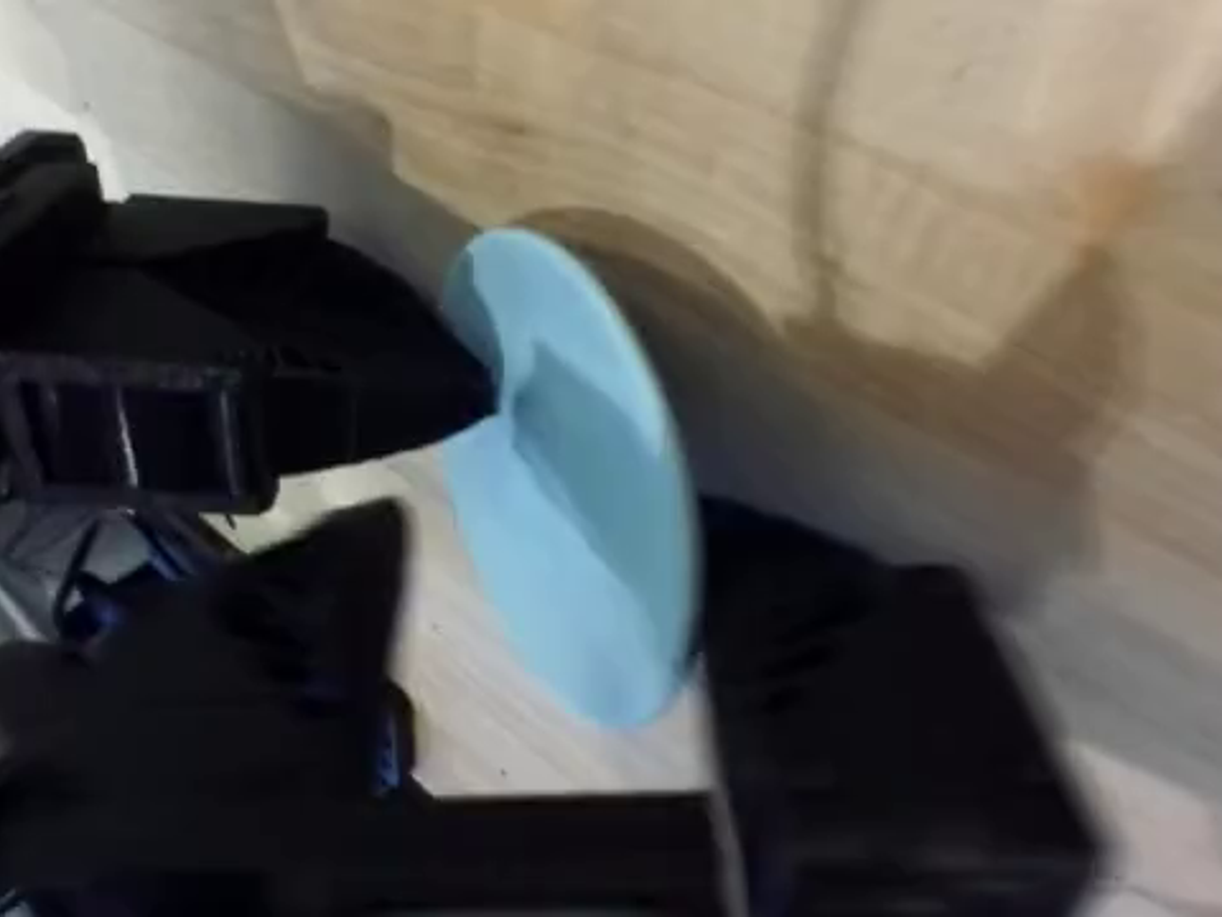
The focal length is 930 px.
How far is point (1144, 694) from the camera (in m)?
0.17
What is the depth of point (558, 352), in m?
0.20
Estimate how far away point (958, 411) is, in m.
0.16
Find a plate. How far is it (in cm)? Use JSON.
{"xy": [576, 510], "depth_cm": 21.2}
